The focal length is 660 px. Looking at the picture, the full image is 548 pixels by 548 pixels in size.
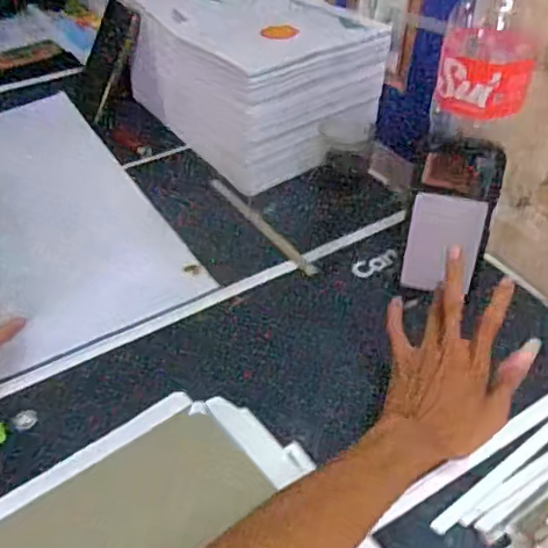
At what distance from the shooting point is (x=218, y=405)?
60.3 cm

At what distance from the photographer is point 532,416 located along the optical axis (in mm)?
594

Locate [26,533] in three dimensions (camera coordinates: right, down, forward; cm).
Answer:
(-19.4, 20.3, 51.8)

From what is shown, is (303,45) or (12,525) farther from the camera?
(303,45)

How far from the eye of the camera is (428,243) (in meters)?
0.662

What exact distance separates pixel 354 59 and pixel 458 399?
454 mm

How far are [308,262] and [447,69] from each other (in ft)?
0.819

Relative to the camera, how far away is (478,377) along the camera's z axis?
54.0cm

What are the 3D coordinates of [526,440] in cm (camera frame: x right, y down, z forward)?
(21.8, 14.4, 57.3)

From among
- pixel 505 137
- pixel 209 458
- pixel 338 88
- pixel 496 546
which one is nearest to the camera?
pixel 496 546

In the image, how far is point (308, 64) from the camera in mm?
769

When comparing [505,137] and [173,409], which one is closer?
[173,409]

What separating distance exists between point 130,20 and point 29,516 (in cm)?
66.3

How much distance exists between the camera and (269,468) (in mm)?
553

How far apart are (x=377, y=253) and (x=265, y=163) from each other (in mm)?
183

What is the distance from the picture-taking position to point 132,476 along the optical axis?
0.556 m

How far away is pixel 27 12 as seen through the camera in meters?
1.035

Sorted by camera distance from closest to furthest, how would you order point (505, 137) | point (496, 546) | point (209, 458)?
point (496, 546), point (209, 458), point (505, 137)

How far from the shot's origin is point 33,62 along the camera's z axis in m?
1.010

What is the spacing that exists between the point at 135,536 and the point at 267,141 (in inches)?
18.46

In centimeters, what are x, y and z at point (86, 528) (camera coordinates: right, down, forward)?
(-14.9, 20.3, 52.8)

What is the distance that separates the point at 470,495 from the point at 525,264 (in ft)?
1.111

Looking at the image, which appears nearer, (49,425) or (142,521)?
(142,521)
